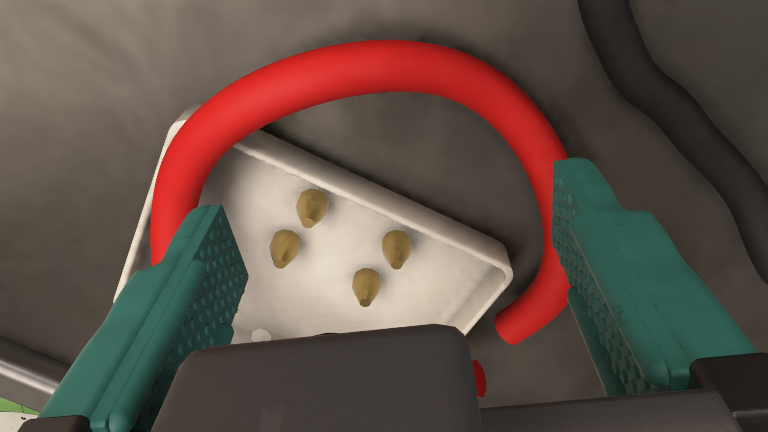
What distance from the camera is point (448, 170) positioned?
26.6 cm

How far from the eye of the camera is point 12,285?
313 mm

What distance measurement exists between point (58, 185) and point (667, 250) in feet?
0.928

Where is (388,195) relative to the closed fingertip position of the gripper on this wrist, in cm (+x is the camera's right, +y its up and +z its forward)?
(0.1, 1.2, 10.5)

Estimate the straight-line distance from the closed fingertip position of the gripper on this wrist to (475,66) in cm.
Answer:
9.3

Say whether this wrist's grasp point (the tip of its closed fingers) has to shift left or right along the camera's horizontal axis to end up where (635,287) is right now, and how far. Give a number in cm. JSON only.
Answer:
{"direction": "right", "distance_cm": 4.6}

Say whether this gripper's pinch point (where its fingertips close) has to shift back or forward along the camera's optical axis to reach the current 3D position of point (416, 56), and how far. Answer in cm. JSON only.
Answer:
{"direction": "forward", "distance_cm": 4.4}

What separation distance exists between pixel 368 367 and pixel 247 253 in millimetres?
253

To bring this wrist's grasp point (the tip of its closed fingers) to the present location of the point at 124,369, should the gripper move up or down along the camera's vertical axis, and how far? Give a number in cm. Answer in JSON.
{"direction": "down", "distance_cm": 2.8}

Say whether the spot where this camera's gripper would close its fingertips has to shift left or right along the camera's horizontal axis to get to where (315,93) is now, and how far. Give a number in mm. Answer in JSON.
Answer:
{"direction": "left", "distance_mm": 27}

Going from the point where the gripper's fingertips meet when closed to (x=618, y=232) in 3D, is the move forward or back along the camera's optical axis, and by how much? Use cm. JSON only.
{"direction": "back", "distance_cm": 4.5}

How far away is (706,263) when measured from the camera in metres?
0.295

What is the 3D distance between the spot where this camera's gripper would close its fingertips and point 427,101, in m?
0.106

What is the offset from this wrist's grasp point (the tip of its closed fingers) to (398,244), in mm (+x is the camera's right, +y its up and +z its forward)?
(6, -13, 115)

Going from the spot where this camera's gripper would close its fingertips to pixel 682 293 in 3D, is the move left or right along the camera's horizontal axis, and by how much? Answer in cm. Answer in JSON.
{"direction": "right", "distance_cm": 5.2}

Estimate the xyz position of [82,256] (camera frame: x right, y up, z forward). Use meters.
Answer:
(-0.171, -0.023, 0.300)

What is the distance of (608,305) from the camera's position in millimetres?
102

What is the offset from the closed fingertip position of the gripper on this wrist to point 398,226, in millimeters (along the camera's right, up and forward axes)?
(6, -4, 123)

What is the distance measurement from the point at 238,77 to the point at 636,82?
173mm

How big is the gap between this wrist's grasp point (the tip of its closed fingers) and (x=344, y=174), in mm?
104
